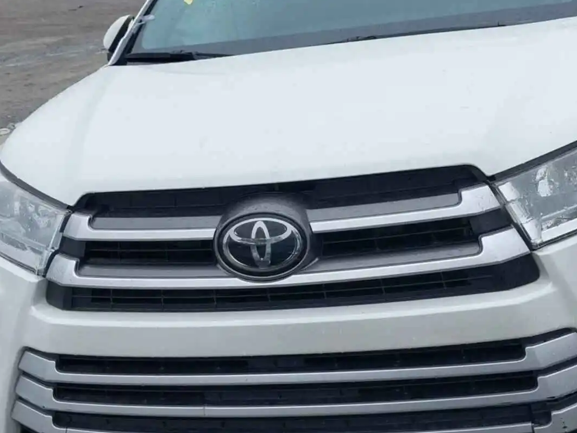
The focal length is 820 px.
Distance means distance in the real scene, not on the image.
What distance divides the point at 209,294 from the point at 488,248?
0.61m

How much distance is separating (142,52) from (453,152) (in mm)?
1611

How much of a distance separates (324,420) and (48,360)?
66 centimetres

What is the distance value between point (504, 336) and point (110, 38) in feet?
8.23

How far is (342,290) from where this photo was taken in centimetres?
176

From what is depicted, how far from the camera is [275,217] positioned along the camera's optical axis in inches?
68.8

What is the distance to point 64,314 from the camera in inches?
75.0

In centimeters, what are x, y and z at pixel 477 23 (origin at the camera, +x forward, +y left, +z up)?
(270, -62, 64)

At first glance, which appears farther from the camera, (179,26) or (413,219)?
(179,26)

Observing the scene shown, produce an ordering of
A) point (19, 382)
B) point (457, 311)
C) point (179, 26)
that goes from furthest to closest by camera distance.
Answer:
1. point (179, 26)
2. point (19, 382)
3. point (457, 311)

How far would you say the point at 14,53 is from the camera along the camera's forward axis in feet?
54.2

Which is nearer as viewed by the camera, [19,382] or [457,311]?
[457,311]

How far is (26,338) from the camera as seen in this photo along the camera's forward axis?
194 cm

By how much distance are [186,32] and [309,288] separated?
64.5 inches

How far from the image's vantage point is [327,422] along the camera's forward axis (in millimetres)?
1813

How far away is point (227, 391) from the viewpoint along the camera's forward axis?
1.84m

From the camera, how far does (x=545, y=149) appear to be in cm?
180

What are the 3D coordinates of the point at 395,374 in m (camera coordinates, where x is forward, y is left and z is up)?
(1.74, -0.22, -0.33)

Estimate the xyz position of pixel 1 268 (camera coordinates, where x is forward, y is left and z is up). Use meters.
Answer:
(2.04, 0.71, -0.13)

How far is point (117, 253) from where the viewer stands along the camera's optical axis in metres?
1.91

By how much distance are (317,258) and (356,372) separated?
0.83 ft

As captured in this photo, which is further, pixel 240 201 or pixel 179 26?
pixel 179 26

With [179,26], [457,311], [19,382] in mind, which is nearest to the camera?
[457,311]
